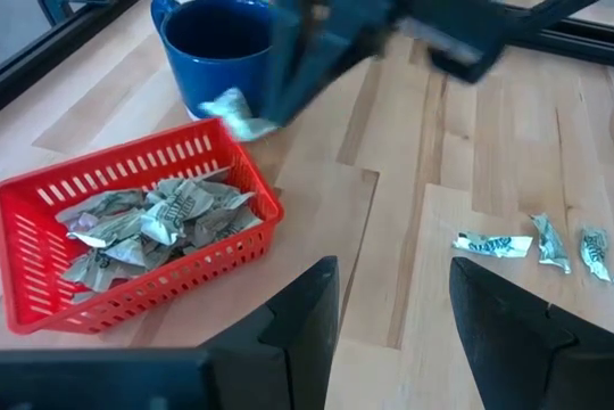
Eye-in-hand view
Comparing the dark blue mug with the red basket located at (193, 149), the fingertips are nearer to the red basket.
